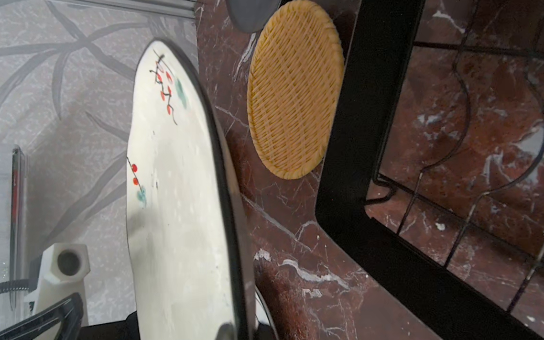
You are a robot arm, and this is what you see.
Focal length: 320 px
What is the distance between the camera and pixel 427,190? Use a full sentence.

From the viewpoint of this photo, pixel 427,190 is 250 millimeters away.

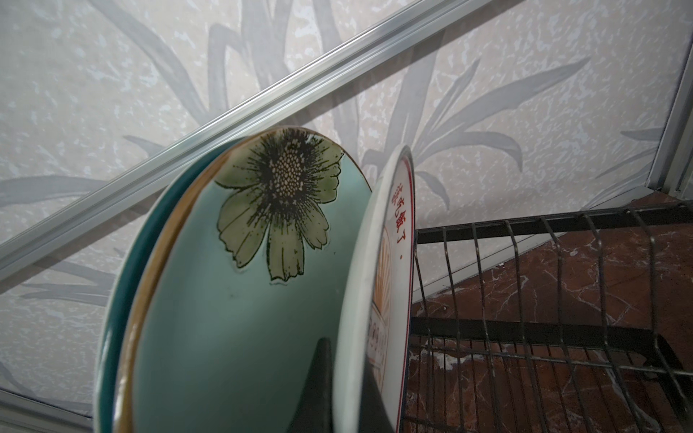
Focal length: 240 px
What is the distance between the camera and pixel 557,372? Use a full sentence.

From the viewpoint of this photo, pixel 557,372 is 304 millimeters away.

